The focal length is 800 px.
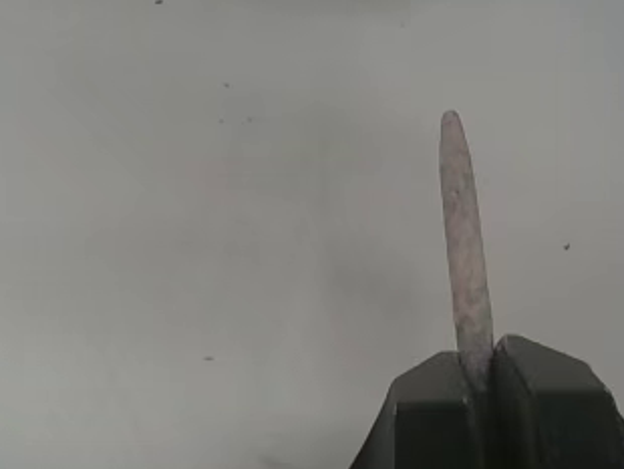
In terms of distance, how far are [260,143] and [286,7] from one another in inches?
1.34

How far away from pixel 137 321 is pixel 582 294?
8.1 cm

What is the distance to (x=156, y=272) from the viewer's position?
0.14 metres

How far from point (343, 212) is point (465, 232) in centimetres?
4.1

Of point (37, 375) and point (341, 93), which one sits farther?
point (341, 93)

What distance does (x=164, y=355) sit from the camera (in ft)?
0.43

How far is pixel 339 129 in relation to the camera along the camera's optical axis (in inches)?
6.16

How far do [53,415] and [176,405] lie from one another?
18 millimetres

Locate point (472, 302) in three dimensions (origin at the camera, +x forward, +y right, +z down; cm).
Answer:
(10.4, 2.1, 0.9)

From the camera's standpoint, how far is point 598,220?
15.4 centimetres

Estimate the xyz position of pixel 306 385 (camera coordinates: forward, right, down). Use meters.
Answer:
(0.133, -0.001, 0.025)

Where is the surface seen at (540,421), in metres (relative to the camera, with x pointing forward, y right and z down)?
(0.071, 0.021, 0.017)

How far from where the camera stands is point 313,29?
0.548 ft

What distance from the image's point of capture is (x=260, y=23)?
0.545ft

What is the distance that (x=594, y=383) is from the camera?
0.08m

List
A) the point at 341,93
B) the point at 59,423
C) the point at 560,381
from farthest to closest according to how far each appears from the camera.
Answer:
the point at 341,93, the point at 59,423, the point at 560,381

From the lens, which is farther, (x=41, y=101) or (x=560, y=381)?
(x=41, y=101)

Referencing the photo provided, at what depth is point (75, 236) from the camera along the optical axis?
0.14m

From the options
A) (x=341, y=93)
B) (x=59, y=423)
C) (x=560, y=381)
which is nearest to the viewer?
(x=560, y=381)

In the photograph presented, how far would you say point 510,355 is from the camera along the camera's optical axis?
87mm

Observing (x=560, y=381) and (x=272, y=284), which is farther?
(x=272, y=284)

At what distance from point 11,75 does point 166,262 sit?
4.7cm

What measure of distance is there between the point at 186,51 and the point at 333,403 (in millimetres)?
75
